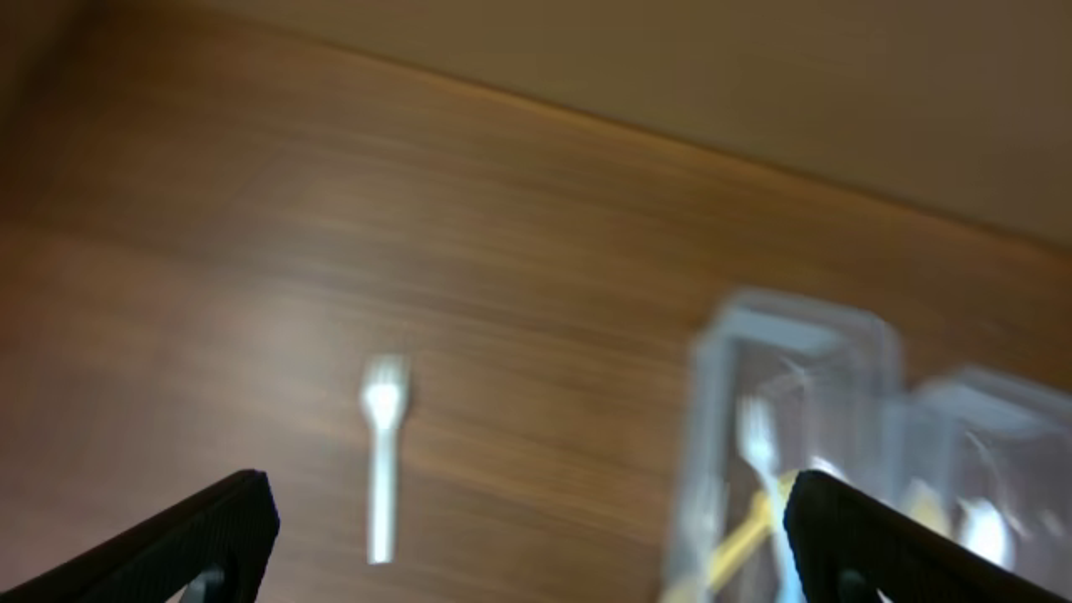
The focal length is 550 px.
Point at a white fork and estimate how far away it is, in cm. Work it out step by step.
Location: (386, 392)
Opposite edges: (385, 355), (385, 561)
Apparent size = 561 - 355 = 206 px
True size ≈ 16.7 cm
Depth = focal length * true size / apparent size = 550 * 16.7 / 206 = 44.6 cm
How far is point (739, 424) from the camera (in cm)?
47.8
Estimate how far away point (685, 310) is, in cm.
51.0
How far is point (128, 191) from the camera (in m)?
0.520
